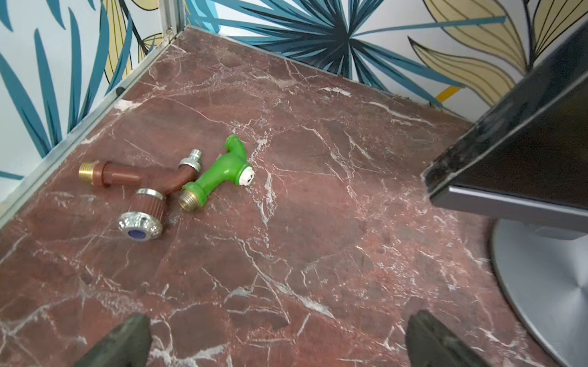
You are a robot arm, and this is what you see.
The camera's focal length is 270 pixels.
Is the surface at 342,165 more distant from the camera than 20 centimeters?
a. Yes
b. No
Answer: a
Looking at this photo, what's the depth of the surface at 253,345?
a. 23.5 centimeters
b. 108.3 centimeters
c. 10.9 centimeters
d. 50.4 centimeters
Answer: a
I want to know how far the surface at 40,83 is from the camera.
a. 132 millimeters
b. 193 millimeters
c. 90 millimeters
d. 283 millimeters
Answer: d
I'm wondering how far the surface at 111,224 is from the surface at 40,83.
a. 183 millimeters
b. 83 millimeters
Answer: a
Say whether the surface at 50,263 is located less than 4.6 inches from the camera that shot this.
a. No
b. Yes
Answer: a
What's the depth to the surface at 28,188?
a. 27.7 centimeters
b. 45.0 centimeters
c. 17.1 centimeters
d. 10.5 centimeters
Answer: a
